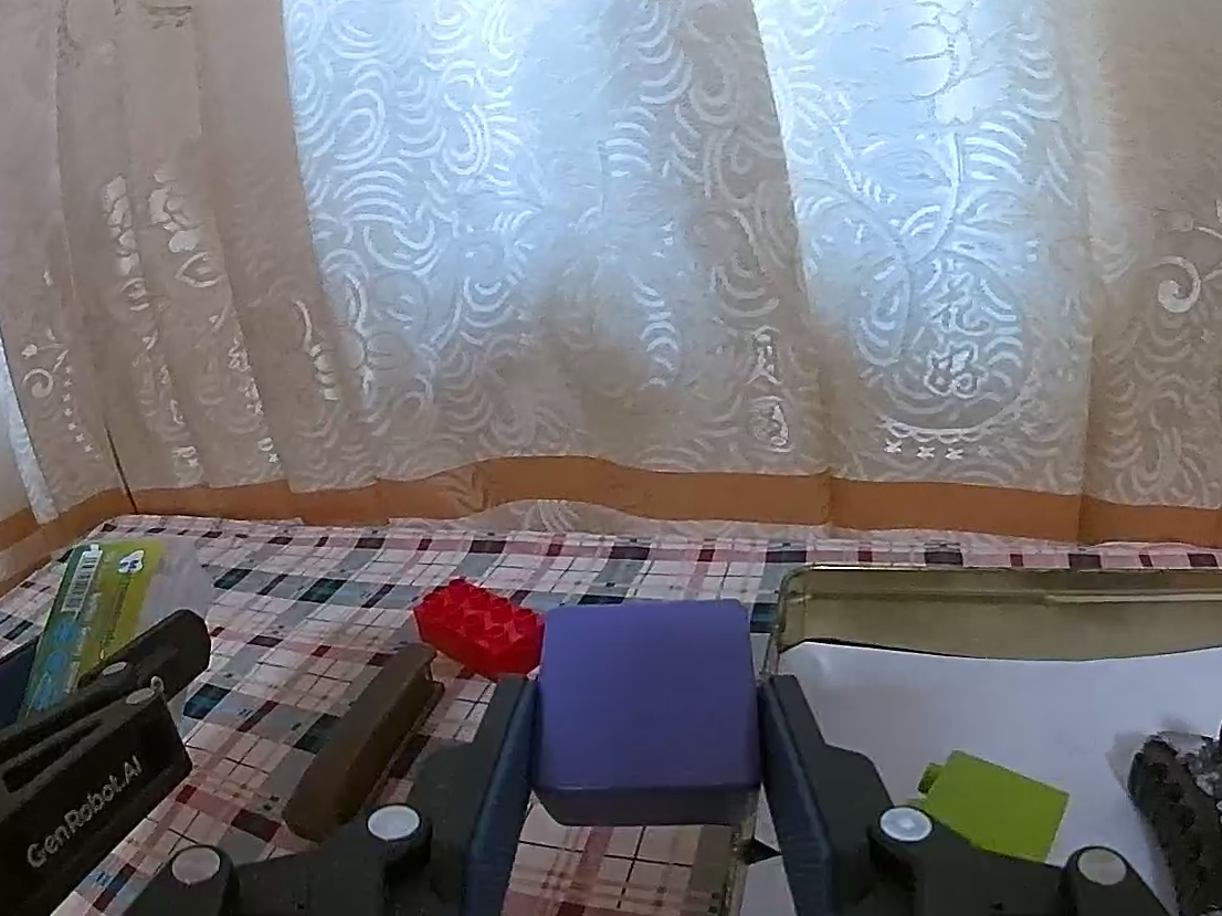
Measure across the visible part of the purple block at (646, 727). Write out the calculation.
Real size: about 4.1 cm
Edge pixels: (646, 601), (646, 823)
Size in pixels = 823 - 601 = 222 px
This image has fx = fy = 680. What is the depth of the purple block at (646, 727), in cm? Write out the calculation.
Distance = focal length * real size / size in pixels = 680 * 4.1 / 222 = 12.6 cm
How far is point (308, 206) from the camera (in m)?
0.323
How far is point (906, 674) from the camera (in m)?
0.239
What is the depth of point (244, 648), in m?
0.311
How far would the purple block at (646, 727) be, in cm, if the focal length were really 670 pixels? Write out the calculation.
Distance = focal length * real size / size in pixels = 670 * 4.1 / 222 = 12.4 cm
